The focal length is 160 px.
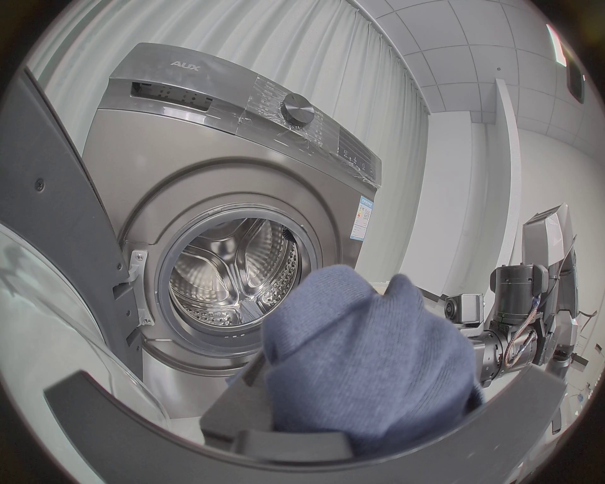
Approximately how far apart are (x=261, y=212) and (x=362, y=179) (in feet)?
0.837

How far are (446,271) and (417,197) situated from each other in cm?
112.0

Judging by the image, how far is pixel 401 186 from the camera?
5.414ft

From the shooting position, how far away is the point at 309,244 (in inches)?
13.15

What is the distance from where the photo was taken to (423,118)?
172.2 cm

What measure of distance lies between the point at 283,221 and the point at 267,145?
0.422ft

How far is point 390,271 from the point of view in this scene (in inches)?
82.28

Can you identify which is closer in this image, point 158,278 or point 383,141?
point 158,278

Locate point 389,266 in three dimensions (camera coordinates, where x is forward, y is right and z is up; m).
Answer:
(2.008, 1.156, -0.327)

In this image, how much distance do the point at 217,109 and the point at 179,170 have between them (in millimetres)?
98

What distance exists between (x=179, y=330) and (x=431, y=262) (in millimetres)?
2644

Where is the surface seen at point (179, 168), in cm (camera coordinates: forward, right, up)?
(17.2, -16.0, 9.5)

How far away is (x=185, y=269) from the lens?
45.7 centimetres

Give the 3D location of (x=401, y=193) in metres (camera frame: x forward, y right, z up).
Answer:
(1.684, 1.150, 0.558)

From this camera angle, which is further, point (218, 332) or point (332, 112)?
point (332, 112)

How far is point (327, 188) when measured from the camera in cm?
31.5

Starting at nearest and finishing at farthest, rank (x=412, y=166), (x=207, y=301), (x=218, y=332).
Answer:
(x=218, y=332)
(x=207, y=301)
(x=412, y=166)

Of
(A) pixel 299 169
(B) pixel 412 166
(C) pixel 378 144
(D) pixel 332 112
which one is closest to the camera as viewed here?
(A) pixel 299 169

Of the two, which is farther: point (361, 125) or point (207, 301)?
point (361, 125)

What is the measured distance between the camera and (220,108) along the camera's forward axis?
16.9cm

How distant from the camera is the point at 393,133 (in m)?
1.338

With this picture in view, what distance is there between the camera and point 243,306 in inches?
21.97

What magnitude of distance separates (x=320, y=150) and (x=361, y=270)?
153.4cm
